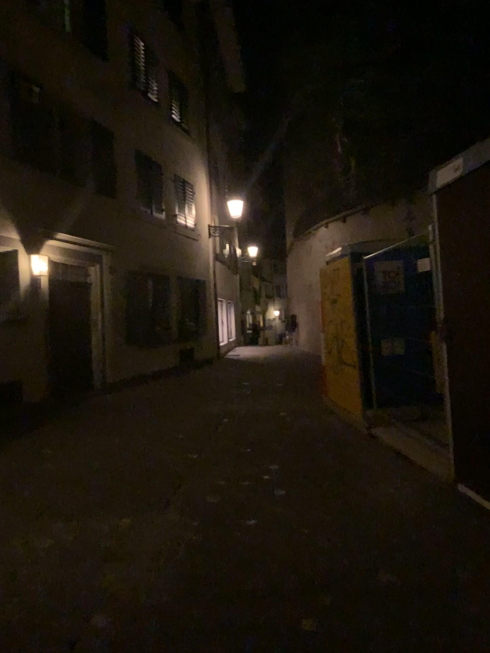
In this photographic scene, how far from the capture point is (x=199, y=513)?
4.21 m

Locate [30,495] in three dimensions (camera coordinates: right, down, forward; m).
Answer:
(-1.80, 1.48, 4.62)

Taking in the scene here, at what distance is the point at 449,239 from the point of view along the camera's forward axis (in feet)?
12.7

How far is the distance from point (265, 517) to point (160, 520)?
0.78 m

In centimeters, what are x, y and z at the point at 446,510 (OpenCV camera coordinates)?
(145, 137, 391)

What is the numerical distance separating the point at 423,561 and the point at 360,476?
5.61 feet

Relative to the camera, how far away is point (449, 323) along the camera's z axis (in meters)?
4.02

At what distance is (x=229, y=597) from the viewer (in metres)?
2.95

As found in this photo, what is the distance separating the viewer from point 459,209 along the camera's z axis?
3.81 meters

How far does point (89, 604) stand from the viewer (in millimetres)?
2979

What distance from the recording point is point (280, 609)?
2787 mm

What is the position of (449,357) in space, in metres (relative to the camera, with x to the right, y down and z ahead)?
(1.53, 0.28, 4.06)

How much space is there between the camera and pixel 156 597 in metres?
3.01

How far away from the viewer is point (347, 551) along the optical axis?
3.37 metres
